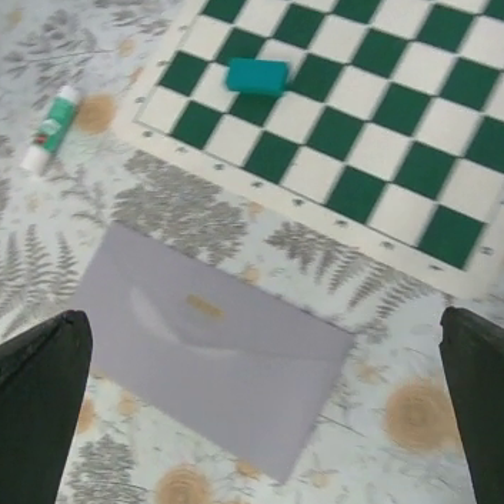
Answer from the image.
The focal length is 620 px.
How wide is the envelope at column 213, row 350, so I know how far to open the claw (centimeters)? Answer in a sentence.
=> The span of the envelope at column 213, row 350 from edge to edge is 11.0 cm.
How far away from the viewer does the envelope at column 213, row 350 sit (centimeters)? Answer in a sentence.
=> The distance between the lens and the envelope at column 213, row 350 is 45.0 cm.
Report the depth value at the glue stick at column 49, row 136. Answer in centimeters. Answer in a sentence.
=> The distance from the camera to the glue stick at column 49, row 136 is 53.3 cm.
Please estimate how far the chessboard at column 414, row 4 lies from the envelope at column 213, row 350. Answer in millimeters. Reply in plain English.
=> Straight-line distance, the chessboard at column 414, row 4 to the envelope at column 213, row 350: 309 mm.
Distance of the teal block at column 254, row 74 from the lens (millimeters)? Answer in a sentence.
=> The depth of the teal block at column 254, row 74 is 491 mm.
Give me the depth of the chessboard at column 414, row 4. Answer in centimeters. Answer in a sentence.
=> The depth of the chessboard at column 414, row 4 is 48.3 cm.
